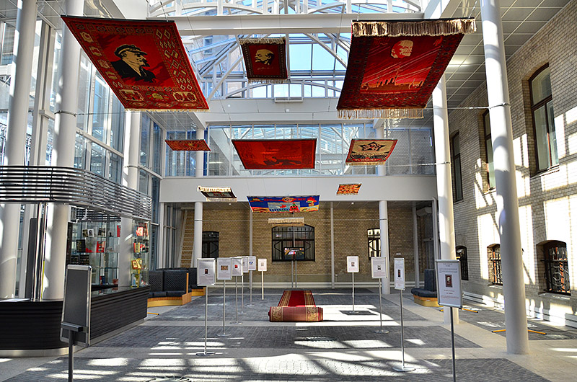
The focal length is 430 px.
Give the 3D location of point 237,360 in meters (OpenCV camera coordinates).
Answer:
(-0.86, 2.85, 7.25)

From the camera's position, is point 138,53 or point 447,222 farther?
point 447,222

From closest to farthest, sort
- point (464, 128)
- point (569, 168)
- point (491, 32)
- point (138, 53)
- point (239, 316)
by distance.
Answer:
point (138, 53)
point (491, 32)
point (569, 168)
point (239, 316)
point (464, 128)

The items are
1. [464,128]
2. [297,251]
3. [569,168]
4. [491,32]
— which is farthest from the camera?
[297,251]

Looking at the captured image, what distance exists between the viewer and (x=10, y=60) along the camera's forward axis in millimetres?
9852

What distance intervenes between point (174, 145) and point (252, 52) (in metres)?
6.86

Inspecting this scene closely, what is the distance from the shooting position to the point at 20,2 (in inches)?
344

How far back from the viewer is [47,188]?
773 cm

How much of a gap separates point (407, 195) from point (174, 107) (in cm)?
1296

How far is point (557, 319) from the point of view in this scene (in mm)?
10727

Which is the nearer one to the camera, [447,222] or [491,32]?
[491,32]

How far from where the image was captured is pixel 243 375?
248 inches

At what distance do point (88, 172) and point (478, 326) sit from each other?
9399mm

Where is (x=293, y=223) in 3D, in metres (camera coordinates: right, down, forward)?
(0.24, 1.41, 18.97)

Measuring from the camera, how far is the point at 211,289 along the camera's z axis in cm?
2188

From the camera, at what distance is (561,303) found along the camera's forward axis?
417 inches

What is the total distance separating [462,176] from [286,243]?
388 inches

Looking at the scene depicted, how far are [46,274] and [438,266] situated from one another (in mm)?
6814

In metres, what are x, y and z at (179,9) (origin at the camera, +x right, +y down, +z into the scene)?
(-2.89, -4.83, 11.48)

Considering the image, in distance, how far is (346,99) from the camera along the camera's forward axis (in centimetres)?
831

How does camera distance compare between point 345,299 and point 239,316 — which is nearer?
point 239,316

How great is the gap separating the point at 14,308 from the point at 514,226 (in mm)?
8971

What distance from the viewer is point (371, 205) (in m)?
21.9
